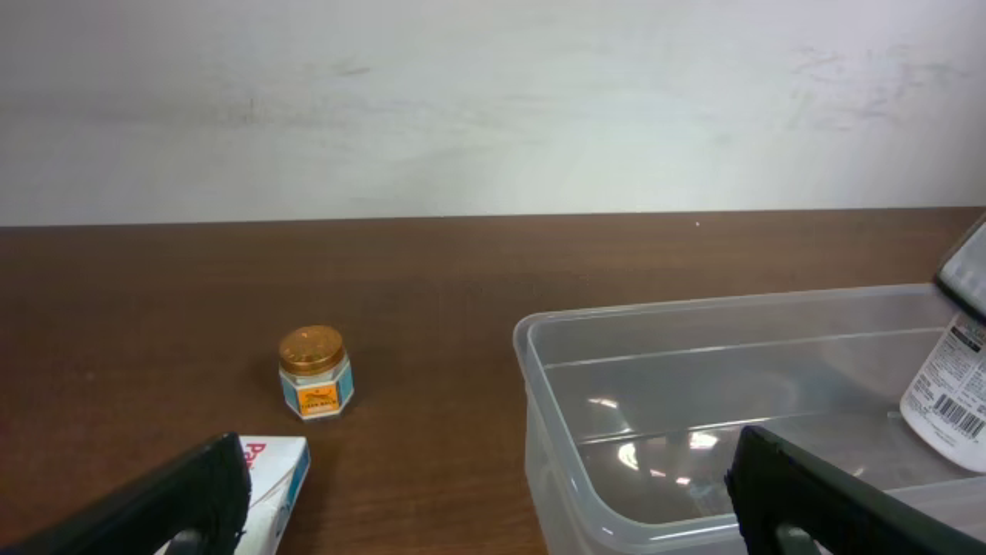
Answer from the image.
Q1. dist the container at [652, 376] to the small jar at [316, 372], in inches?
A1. 8.0 in

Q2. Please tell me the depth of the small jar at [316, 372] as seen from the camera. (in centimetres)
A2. 30.5 cm

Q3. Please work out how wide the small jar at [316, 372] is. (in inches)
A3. 1.7 in

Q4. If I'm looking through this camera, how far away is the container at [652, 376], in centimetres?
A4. 29.6 cm

